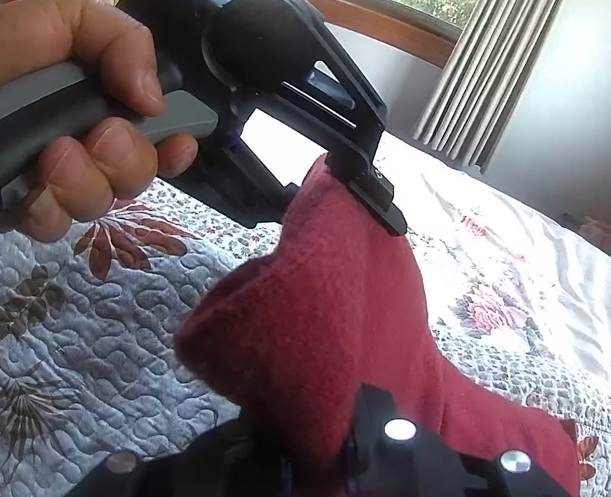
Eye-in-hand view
Q: How far is the spot at column 382, row 51 from me, looking through this camera?
A: The depth is 1659 mm.
Q: How far is the spot at column 137, row 443 from me, looking through this camera?
A: The depth is 256 mm.
Q: How far is the spot at column 370, row 115 from me, looking through this camera?
A: The depth is 163 mm.
Q: How far is the spot at column 165, row 47 from me, looking through this camera?
A: The depth is 131 mm.
Q: How far is the spot at column 523, row 374 from me, looking through this camera?
A: The depth is 442 mm.
Q: How far is the spot at column 81, row 297 from me, looking through this camera?
A: The depth is 328 mm.
